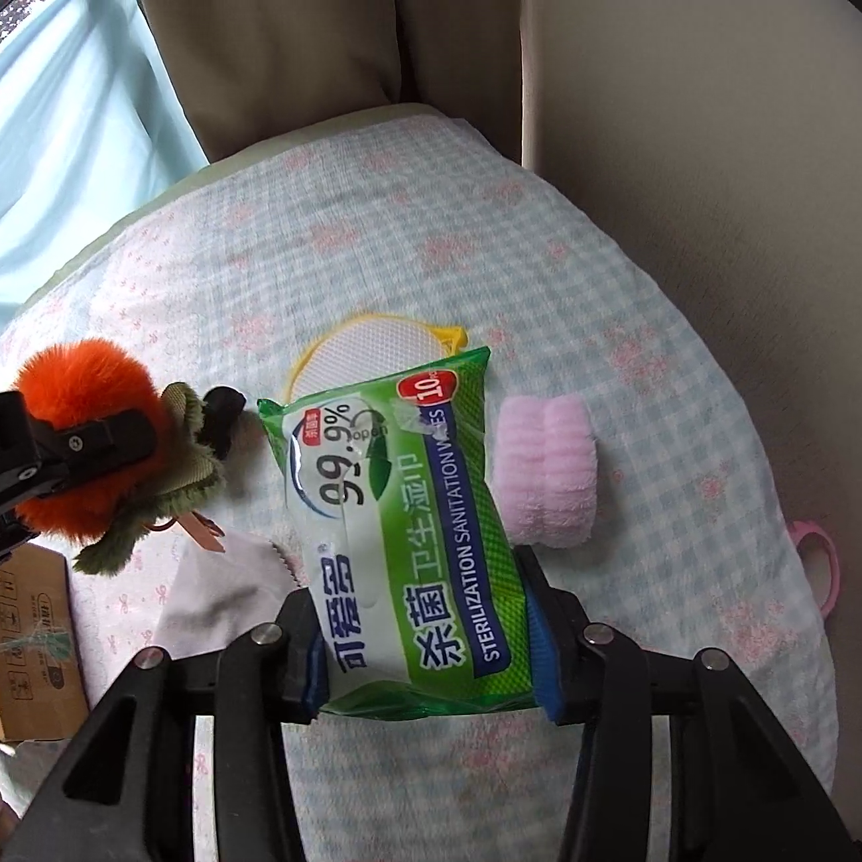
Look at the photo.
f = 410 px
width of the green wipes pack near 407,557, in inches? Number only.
1.8
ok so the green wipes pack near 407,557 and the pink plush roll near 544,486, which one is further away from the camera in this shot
pink plush roll
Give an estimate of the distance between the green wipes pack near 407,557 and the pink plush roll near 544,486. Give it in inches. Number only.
4.4
